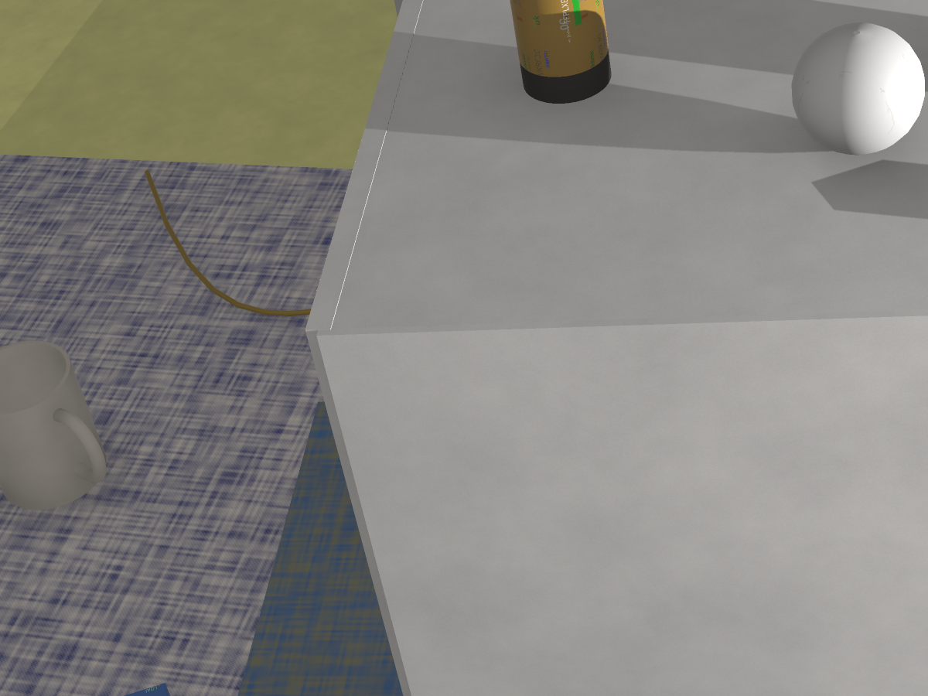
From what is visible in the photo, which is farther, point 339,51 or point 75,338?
point 339,51

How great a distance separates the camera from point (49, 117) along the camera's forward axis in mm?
3177

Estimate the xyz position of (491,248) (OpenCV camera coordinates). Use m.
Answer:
(0.012, -0.043, 0.823)

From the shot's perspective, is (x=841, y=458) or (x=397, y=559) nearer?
(x=841, y=458)

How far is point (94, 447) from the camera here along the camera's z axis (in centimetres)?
136.0

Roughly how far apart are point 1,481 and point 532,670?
2.043 ft

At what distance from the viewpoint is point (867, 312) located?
753 mm

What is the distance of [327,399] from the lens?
824 millimetres

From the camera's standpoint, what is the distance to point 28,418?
135.8cm

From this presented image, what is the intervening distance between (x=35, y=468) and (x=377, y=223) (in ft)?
2.030

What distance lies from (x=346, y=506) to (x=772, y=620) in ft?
1.766

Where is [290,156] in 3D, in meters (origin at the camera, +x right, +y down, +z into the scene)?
(-0.272, -0.300, 2.975)

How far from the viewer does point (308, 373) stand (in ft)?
4.881

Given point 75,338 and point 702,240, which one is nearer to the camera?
point 702,240

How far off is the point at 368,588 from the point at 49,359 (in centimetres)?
31.3

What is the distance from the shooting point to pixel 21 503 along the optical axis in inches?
55.69

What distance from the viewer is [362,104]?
10.032 ft

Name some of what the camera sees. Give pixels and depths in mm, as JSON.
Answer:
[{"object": "mug", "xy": [46, 430], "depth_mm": 1370}]
